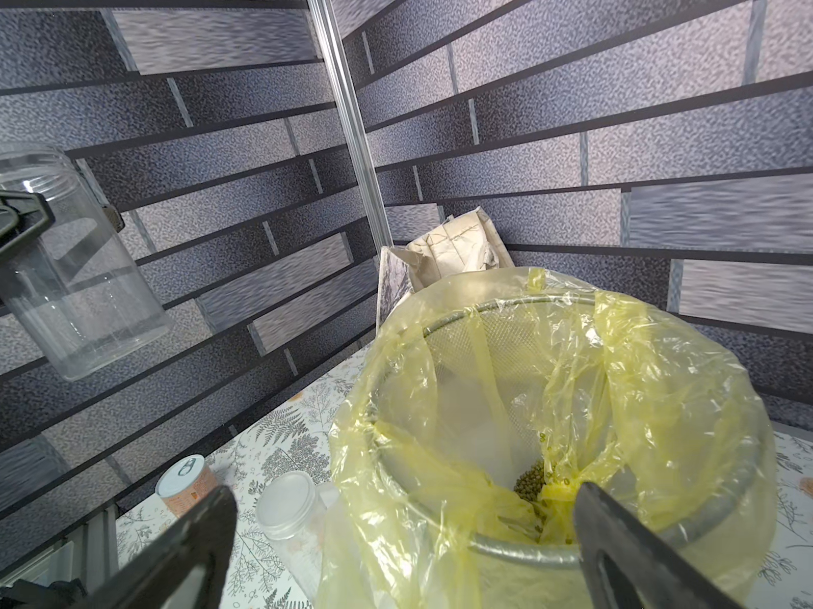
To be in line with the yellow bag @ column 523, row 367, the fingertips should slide thirteen centimetres to the right.
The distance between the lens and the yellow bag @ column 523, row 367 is thirty-six centimetres.
